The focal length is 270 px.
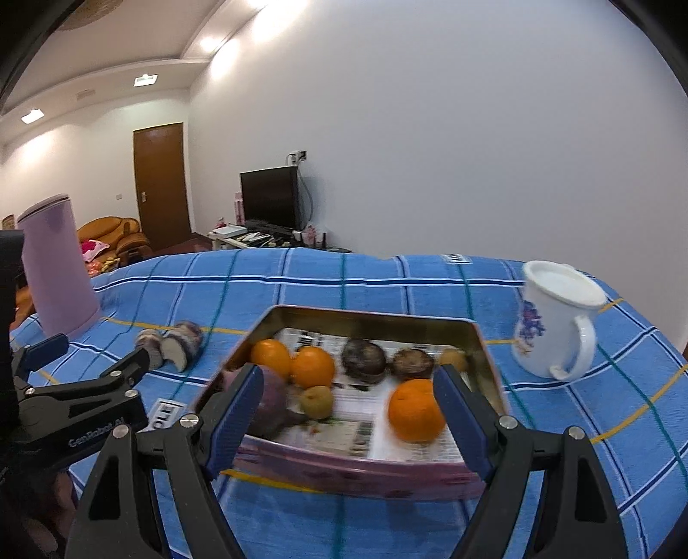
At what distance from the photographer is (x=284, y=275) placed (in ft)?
1.084

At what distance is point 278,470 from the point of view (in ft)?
0.427

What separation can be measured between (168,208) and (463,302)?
4592 mm

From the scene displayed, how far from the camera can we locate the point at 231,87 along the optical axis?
197.2cm

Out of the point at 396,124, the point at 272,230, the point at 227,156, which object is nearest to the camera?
the point at 396,124

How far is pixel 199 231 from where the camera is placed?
3691 millimetres

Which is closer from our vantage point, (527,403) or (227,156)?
(527,403)

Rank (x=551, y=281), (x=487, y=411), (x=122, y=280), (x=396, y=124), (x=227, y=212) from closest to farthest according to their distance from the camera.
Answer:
(x=487, y=411) → (x=551, y=281) → (x=122, y=280) → (x=396, y=124) → (x=227, y=212)

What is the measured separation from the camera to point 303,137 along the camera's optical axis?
1589mm

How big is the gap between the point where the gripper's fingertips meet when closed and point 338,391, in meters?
0.097

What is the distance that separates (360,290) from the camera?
31.4 centimetres

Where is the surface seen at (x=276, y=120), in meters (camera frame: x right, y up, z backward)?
(-0.562, 1.396, -1.703)

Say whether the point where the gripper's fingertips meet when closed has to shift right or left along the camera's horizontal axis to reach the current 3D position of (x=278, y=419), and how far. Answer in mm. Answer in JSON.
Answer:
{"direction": "left", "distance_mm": 48}

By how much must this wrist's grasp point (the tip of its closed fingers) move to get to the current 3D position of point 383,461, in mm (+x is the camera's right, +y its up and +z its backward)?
(17, -46, 17)

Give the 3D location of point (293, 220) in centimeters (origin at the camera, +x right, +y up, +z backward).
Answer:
(-37.0, 51.9, -173.2)

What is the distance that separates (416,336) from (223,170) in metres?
3.096

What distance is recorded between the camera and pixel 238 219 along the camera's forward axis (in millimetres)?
2349

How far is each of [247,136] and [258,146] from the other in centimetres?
25.0

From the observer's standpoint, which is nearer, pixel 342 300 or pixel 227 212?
pixel 342 300

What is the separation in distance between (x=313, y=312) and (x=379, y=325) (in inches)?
2.52

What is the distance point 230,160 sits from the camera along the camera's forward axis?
7.735 feet

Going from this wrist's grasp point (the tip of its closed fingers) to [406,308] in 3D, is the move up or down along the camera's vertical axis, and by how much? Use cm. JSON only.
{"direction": "up", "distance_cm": 2.3}

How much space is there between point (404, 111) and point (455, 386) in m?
1.408

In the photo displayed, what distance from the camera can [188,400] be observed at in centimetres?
19.3

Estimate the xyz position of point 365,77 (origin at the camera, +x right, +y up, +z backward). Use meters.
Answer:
(0.103, 1.240, -1.112)

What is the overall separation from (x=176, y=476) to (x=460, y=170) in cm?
129.0

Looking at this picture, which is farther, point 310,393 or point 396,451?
point 310,393
